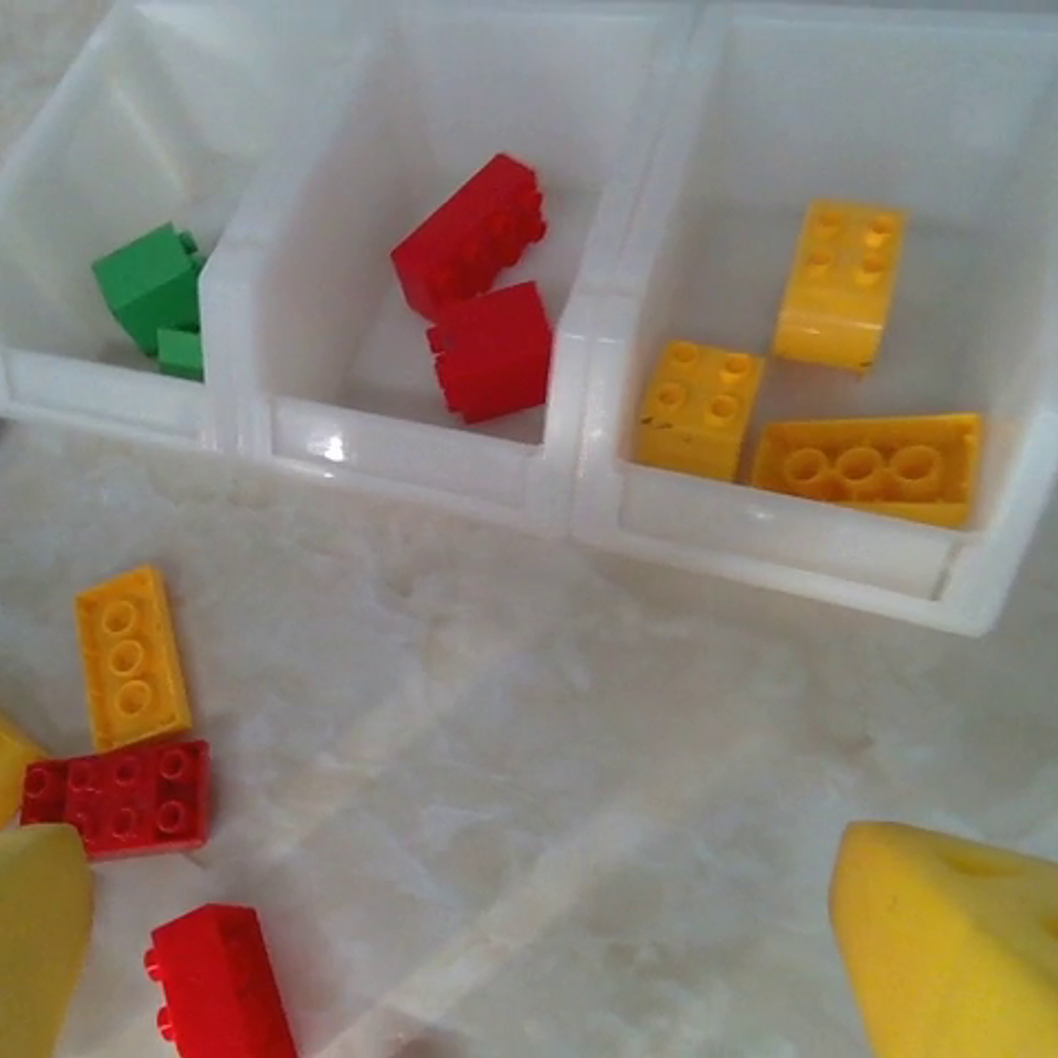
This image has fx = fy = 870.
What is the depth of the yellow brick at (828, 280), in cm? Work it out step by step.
True span: about 3.1 cm
Edge pixels: (792, 273), (892, 294)
Apparent span = sqrt((892 - 792)^2 + (294 - 273)^2) = 102 px
Depth = focal length * true span / apparent span = 870 * 3.1 / 102 = 26.4 cm
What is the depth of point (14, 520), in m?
0.357
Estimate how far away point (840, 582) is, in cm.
24.6
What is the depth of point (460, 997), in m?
0.250
